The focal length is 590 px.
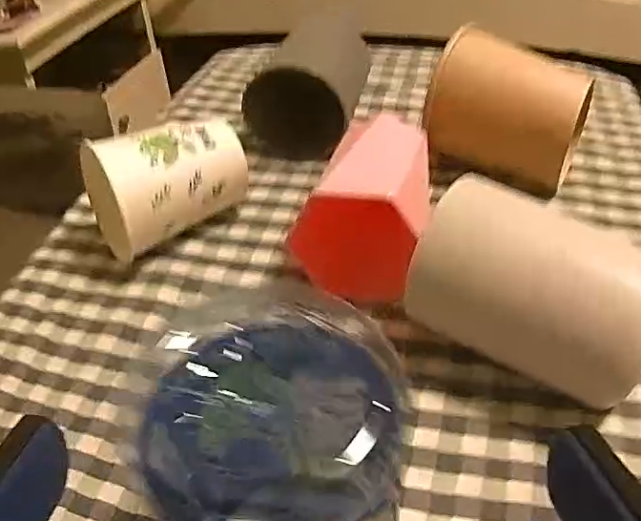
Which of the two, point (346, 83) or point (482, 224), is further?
point (346, 83)

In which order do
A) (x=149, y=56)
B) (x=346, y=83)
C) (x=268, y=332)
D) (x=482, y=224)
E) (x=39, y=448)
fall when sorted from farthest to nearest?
(x=149, y=56) > (x=346, y=83) > (x=482, y=224) > (x=268, y=332) > (x=39, y=448)

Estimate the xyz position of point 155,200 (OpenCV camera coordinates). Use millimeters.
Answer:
(-84, -31, 293)

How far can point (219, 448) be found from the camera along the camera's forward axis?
0.128 metres

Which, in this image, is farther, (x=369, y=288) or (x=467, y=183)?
(x=369, y=288)

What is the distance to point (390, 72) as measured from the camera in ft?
1.570

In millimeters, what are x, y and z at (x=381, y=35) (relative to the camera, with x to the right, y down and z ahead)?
(136, -500, 1240)

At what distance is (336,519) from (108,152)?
0.228m

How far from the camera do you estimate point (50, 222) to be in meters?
0.712

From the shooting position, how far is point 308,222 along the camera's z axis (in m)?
0.268

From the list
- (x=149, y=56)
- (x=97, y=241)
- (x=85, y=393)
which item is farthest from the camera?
(x=149, y=56)

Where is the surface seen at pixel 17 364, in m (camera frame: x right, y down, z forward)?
(-0.156, 0.054, 0.271)

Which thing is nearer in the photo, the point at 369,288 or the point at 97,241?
the point at 369,288

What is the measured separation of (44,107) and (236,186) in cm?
48.9

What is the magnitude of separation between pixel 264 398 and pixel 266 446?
1.2cm

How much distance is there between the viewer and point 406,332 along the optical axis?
27.4 cm

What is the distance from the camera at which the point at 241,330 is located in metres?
0.149

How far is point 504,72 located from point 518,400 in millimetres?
184

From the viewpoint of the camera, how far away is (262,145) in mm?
406

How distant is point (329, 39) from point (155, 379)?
311mm

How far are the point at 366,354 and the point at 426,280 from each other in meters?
0.096

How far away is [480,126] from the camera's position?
323 millimetres

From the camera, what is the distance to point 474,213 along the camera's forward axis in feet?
0.752
